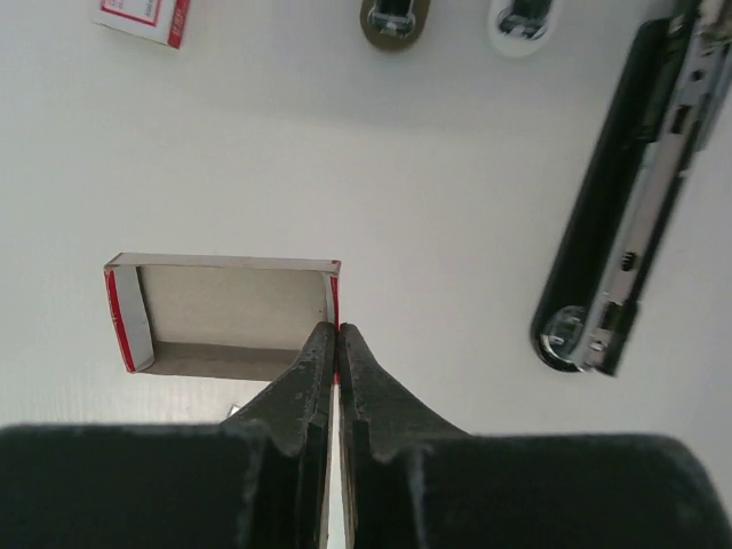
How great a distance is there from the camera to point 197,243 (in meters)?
0.24

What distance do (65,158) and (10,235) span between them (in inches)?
2.17

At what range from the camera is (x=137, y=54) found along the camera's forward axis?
21.6 cm

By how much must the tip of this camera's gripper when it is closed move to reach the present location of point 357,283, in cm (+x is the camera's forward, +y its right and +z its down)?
(8.8, 0.5, -1.3)

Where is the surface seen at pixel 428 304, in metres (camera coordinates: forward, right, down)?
(0.236, 0.029, 0.014)

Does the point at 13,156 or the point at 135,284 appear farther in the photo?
the point at 13,156

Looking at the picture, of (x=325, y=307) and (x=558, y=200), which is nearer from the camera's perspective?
(x=325, y=307)

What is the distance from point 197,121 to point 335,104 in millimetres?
65

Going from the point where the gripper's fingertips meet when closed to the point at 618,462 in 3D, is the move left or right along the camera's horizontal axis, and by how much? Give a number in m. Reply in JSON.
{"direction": "right", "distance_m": 0.026}

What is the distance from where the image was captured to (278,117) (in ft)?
0.72

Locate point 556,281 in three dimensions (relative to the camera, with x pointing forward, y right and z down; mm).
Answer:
(221, 84, 3)

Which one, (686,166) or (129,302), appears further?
(686,166)

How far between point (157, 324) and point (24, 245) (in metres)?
0.15

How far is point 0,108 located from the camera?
229mm

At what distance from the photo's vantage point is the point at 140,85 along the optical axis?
0.722 feet

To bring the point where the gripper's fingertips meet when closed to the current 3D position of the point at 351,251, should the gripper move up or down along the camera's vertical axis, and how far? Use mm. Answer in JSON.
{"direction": "up", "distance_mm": 28}

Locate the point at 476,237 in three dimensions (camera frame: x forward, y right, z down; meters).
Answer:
(0.226, 0.050, -0.017)

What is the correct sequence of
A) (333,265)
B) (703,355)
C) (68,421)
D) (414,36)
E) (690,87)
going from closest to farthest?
(333,265) → (690,87) → (414,36) → (703,355) → (68,421)

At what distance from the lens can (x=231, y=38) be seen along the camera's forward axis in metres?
0.21

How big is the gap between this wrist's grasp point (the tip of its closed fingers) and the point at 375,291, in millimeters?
89

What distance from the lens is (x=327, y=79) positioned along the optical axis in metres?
0.21

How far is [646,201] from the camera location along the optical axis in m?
0.19

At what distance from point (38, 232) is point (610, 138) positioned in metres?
0.27

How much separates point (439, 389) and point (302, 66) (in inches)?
6.50

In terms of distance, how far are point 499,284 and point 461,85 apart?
0.09 meters

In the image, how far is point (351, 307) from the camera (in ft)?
0.79

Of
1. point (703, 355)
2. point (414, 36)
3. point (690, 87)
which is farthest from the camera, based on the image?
point (703, 355)
